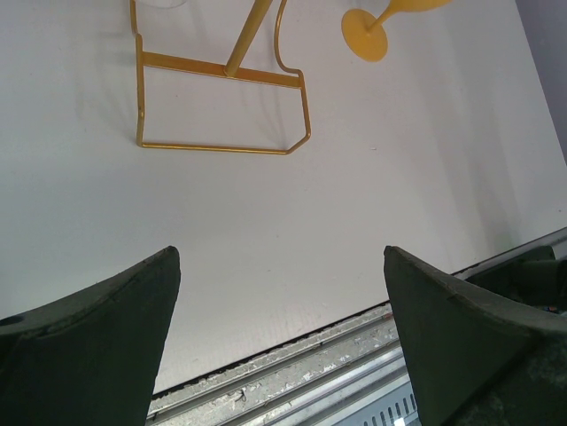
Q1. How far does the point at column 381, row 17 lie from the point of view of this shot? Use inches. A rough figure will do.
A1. 17 in

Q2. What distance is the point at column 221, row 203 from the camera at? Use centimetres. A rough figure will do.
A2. 33 cm

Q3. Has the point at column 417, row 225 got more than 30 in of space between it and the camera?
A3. no

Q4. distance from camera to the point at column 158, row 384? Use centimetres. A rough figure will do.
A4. 28 cm

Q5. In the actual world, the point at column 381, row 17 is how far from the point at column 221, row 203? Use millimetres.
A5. 309 mm

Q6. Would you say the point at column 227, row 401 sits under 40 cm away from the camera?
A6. yes

